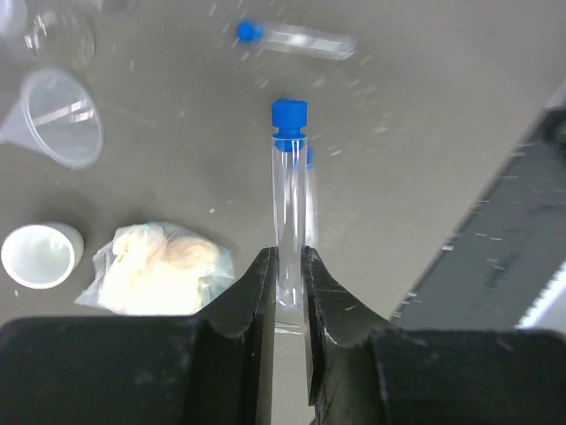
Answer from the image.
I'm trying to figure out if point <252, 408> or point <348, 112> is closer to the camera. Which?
Point <252, 408>
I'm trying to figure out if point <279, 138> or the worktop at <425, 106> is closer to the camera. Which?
Point <279, 138>
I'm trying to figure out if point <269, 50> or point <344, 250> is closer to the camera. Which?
Point <269, 50>
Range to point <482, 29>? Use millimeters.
276 mm
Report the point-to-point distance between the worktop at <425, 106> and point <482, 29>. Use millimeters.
75 mm
